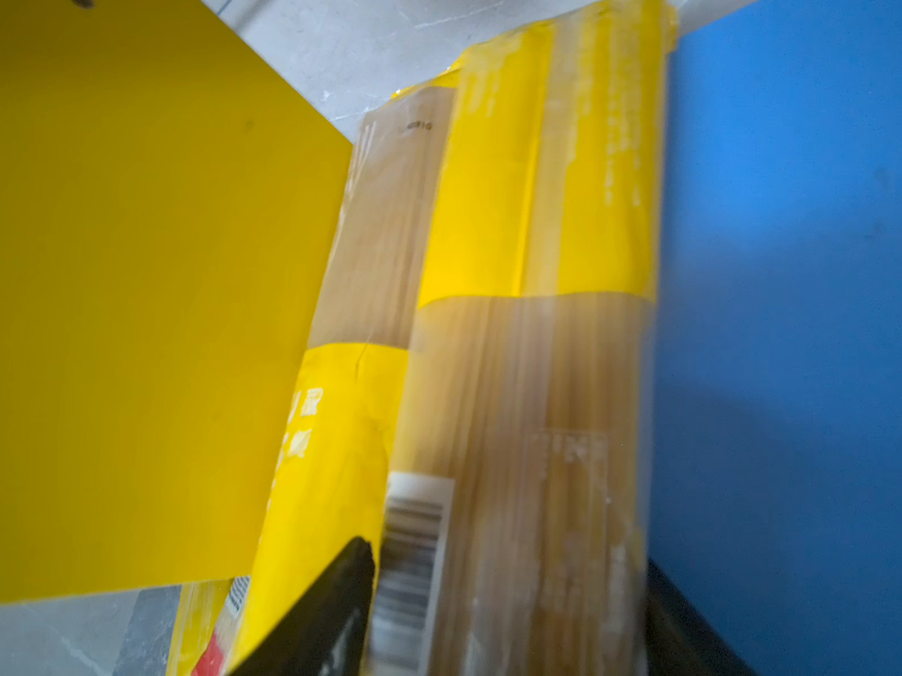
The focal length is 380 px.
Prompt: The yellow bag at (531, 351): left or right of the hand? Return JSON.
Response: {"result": "right"}

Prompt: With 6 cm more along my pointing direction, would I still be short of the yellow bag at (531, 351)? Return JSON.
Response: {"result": false}

